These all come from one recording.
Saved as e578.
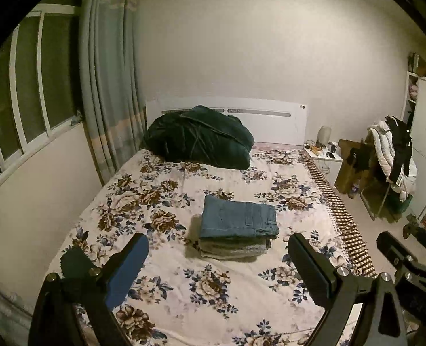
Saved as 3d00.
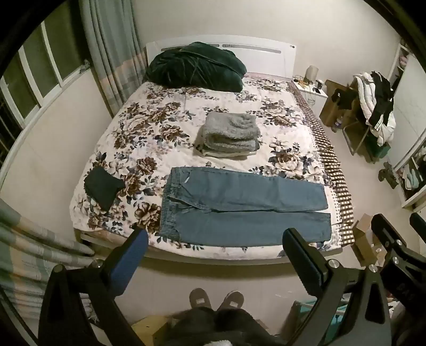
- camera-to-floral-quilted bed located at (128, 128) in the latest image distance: 1.00 m
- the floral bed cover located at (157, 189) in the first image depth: 1.11 m
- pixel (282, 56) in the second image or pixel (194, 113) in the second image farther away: Pixel (282, 56) in the second image
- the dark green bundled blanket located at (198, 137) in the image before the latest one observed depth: 1.35 m
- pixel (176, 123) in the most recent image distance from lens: 1.02 m
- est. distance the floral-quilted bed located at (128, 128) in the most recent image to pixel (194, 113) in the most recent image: 0.49 m
